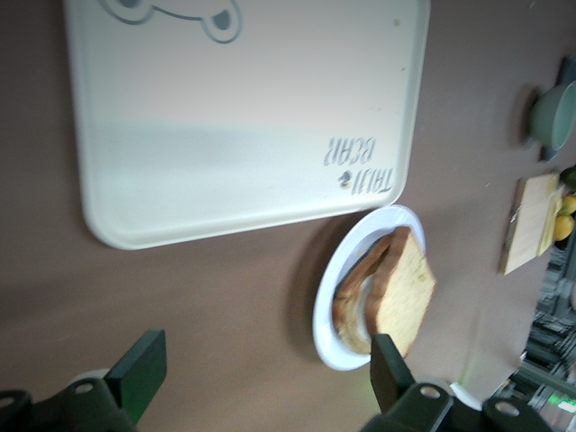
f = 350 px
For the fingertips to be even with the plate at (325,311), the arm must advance 22.3 centimeters.
